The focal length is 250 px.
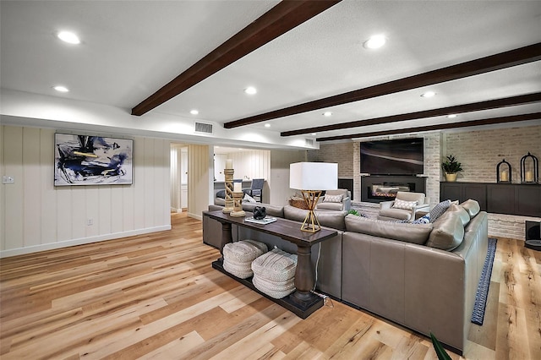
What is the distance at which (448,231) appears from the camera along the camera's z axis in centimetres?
197

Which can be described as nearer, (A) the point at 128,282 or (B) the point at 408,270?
(B) the point at 408,270

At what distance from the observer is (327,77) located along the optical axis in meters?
2.80

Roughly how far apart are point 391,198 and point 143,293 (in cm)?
652

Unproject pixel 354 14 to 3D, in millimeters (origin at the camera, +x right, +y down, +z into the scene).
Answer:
(563, -1107, 1679)

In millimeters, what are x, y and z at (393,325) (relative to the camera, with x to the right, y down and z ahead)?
(1058, 1254, 2156)

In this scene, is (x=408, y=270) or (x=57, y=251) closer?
(x=408, y=270)

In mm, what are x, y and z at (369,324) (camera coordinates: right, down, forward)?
(864, 1254, 2182)

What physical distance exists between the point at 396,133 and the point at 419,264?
506 centimetres

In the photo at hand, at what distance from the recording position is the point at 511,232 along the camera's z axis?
504cm

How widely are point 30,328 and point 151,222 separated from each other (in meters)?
3.22

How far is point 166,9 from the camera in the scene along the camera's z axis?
5.33 ft

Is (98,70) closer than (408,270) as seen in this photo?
No

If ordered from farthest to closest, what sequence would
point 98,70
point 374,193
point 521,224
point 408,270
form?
point 374,193 > point 521,224 > point 98,70 > point 408,270

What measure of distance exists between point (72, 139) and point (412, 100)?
555 centimetres

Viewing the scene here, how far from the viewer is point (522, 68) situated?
101 inches

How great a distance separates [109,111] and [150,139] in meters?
1.35

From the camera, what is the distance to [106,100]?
12.1 ft

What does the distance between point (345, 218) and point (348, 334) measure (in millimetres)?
1034

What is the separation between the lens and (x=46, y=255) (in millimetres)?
3881

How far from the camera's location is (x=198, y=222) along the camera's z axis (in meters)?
6.35

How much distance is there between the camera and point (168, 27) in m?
1.82

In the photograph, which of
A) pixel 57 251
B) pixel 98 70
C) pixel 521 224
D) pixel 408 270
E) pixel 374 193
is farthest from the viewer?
pixel 374 193
